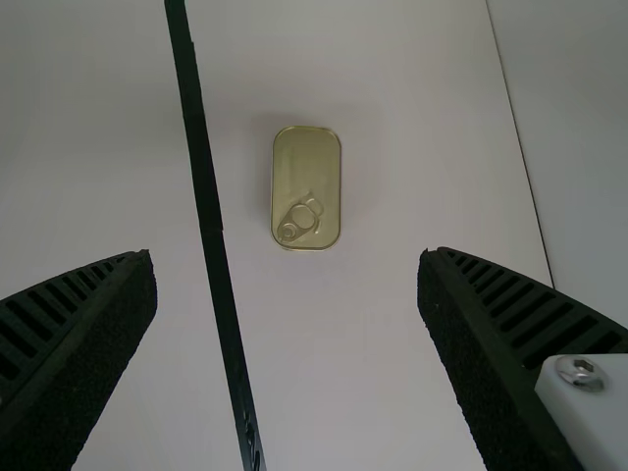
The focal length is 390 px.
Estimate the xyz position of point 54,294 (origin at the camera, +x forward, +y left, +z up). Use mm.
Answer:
(89, 60, -14)

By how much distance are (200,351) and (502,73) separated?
0.402 m

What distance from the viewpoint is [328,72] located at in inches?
14.58

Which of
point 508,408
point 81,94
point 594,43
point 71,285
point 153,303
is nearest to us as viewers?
point 508,408

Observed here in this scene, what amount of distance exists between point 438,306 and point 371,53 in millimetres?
342

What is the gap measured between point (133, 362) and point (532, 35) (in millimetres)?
457

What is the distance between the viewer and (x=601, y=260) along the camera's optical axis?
0.321 meters

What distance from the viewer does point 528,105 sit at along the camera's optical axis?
37.1 cm

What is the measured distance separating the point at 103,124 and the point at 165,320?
0.181 metres

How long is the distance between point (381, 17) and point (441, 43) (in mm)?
67

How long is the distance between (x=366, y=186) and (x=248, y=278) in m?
0.137

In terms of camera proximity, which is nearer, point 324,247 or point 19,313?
point 19,313

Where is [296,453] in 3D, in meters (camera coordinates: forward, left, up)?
(0.327, 0.015, -0.187)

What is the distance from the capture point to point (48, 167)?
32.9 centimetres

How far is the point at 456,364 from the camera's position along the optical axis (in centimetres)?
8.8

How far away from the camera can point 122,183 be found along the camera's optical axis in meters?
0.335

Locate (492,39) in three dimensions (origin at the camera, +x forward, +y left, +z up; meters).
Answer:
(0.397, -0.185, 0.203)

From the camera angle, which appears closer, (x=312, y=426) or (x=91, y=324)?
(x=91, y=324)

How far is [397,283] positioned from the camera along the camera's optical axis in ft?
1.166

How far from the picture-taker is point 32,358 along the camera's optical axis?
70 millimetres

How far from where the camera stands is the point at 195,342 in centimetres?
32.7

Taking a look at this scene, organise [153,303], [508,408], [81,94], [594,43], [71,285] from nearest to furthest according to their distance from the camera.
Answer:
[508,408] → [71,285] → [153,303] → [594,43] → [81,94]

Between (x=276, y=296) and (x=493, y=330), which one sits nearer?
(x=493, y=330)
